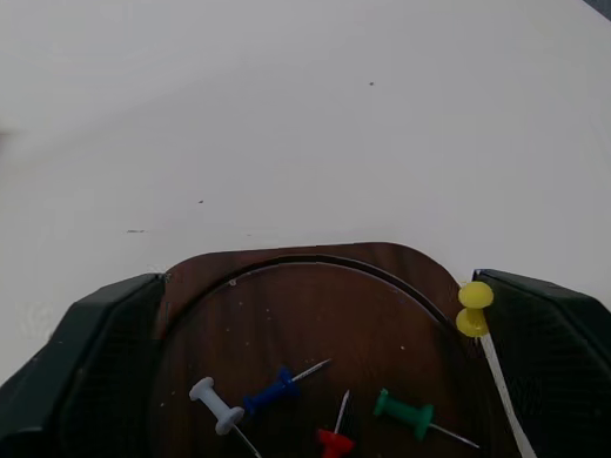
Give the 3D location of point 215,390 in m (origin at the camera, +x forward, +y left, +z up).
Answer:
(0.122, 0.024, -0.044)

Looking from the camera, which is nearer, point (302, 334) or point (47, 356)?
point (47, 356)

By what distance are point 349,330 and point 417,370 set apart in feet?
0.07

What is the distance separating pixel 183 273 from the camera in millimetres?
142

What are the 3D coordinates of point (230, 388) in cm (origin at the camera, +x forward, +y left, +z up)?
(12.3, 2.0, -4.3)

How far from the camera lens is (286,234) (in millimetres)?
169

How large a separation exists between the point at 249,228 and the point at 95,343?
107mm

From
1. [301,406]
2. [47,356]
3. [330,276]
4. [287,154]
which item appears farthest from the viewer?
[287,154]

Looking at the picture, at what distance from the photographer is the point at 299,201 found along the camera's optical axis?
179 mm

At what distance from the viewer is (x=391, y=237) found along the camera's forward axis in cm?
17.0

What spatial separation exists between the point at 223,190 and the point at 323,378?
86 millimetres

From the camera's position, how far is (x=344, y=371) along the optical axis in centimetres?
12.6

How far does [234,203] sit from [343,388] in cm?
8.3

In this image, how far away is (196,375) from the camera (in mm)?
125

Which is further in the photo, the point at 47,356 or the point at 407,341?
the point at 407,341

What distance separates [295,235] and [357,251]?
0.093 feet

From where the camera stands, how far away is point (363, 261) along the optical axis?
14.8 cm

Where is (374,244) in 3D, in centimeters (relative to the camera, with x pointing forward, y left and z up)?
(15.2, -2.2, -0.5)

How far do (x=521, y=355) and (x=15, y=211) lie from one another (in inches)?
6.64

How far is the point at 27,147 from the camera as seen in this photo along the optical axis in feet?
0.61

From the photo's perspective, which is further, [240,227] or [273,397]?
[240,227]

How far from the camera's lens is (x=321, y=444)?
0.11 metres

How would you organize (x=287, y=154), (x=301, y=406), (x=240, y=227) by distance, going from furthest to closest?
(x=287, y=154), (x=240, y=227), (x=301, y=406)
